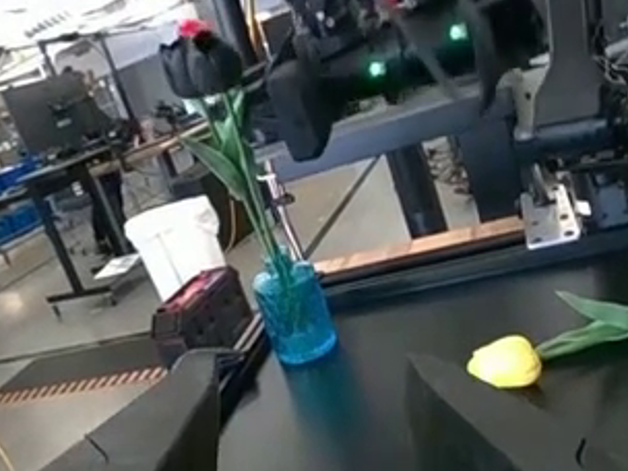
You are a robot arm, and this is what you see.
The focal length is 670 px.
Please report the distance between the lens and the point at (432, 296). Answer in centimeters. 69.7 centimeters.
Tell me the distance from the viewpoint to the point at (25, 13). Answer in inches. It's 198.4 inches away.
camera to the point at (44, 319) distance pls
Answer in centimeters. The point at (44, 319) sits about 428.3 centimeters away.
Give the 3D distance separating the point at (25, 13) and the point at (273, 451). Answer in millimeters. About 5369 millimeters.
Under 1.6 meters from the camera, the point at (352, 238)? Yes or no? no
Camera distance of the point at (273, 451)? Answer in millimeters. Approximately 517 millimeters.
